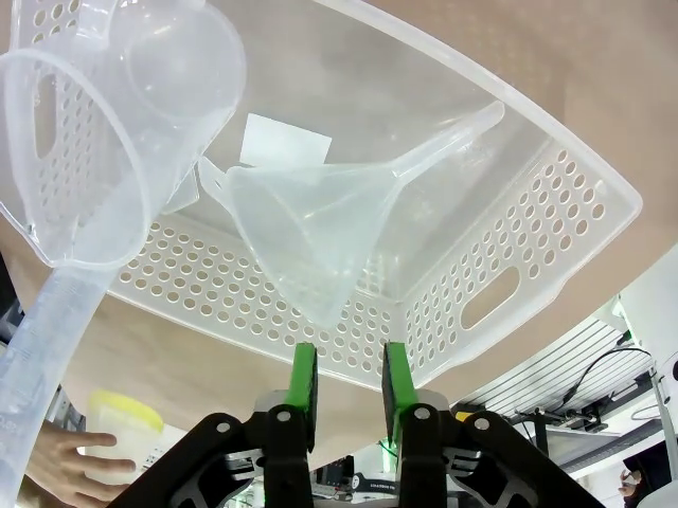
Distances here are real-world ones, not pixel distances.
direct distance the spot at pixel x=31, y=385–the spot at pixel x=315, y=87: 20.6 centimeters
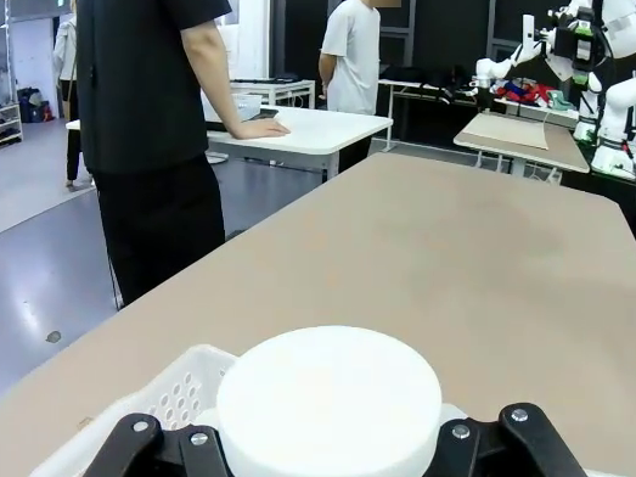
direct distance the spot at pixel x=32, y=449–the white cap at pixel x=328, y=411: 29.7 centimeters
